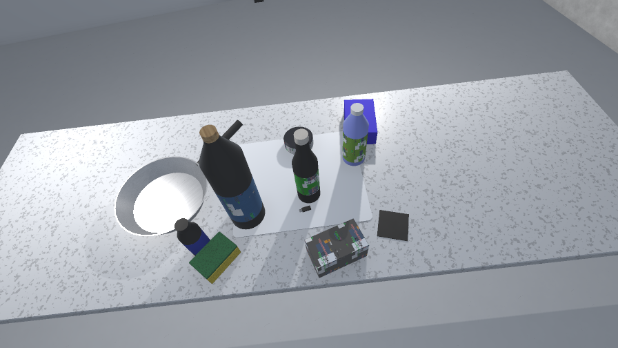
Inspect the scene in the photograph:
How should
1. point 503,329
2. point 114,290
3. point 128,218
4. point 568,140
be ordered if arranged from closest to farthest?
1. point 114,290
2. point 128,218
3. point 568,140
4. point 503,329

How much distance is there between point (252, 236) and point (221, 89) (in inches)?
74.35

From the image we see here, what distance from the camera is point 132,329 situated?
1459 mm

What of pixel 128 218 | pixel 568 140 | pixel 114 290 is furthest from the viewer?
pixel 568 140

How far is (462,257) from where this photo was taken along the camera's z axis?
70.9 cm

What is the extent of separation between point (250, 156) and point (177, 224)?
0.315 m

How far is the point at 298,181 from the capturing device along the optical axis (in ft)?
2.426

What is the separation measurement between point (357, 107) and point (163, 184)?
0.572m

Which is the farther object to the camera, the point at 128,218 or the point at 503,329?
the point at 503,329

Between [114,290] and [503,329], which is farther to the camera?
[503,329]

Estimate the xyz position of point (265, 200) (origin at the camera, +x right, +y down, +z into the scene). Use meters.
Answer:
(-0.115, 0.070, 0.829)

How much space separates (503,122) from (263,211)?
740mm

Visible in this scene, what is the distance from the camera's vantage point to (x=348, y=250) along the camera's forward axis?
0.669 m

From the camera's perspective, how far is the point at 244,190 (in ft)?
2.170

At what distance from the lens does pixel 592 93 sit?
209.9 centimetres

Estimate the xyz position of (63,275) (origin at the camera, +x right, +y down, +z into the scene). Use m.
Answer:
(-0.588, 0.242, 0.753)

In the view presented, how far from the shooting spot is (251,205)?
2.343ft

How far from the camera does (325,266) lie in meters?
0.659

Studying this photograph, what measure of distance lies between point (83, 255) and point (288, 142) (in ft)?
1.930

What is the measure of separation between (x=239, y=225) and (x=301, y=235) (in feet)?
0.504

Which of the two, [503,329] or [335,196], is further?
[503,329]

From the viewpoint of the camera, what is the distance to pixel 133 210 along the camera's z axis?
838 mm

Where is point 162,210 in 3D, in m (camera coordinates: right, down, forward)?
(-0.387, 0.097, 0.831)
